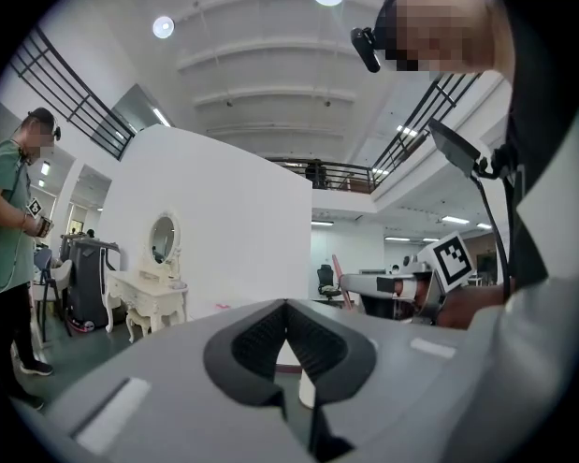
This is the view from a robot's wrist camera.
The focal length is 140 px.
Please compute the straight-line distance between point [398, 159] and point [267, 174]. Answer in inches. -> approx 122.2 in
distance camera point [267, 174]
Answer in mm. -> Approximately 1549 mm.
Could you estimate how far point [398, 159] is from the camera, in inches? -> Close to 101.9 in.
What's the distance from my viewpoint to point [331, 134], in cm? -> Close to 478.7 cm.
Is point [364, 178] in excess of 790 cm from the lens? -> no
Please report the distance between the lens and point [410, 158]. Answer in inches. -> It's 70.4 in away.
